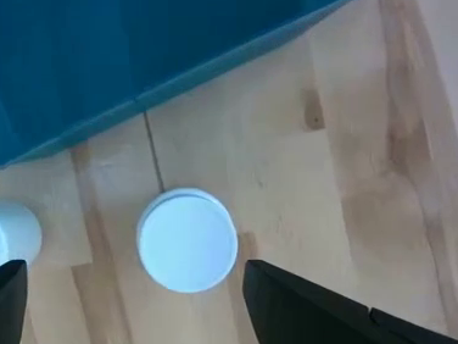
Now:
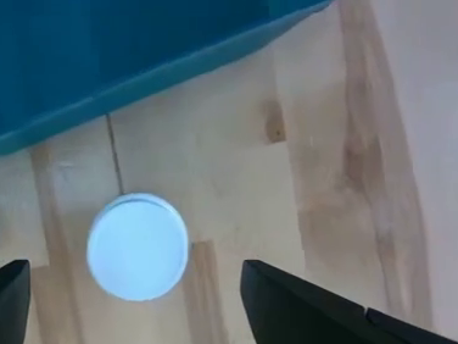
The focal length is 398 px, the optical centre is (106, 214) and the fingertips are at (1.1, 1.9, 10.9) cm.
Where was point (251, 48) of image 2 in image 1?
[286, 38]
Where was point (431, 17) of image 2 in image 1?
out of view
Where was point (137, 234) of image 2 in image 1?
[188, 228]
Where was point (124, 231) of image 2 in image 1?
[174, 225]
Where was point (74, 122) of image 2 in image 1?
[112, 123]
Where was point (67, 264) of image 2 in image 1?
[110, 260]
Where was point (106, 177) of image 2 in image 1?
[146, 173]
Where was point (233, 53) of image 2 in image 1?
[268, 45]
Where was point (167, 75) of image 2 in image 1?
[201, 73]
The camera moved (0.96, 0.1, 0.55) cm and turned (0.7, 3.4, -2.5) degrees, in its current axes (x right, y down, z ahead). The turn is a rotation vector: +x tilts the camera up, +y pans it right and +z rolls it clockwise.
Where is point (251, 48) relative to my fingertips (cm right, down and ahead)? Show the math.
Same point in image 1: (286, 38)
Lens distortion: small, but the shift is too small to rely on once the turn is undone
Depth: about 18.0 cm
Right of the camera = (x - centre x) * depth / focal length = (251 - 106) * 18.0 / 398 = 6.6 cm
Down from the camera = (y - centre y) * depth / focal length = (48 - 214) * 18.0 / 398 = -7.5 cm
Offset = (right, down, depth) - fingertips = (6.6, -7.5, 18.0) - (1.1, 1.9, 10.9) = (5.5, -9.4, 7.1) cm
If I closed now, would that point be between the fingertips? no
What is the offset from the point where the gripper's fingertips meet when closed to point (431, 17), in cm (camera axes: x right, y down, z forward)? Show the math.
Same point in image 1: out of view, so can't triangulate
Depth: about 18.9 cm
Right of the camera: about 15.6 cm
Down from the camera: about -9.4 cm
Offset = (right, down, depth) - fingertips = (15.6, -9.4, 18.9) - (1.1, 1.9, 10.9) = (14.5, -11.3, 8.0) cm
If I closed now, would that point be between the fingertips? no
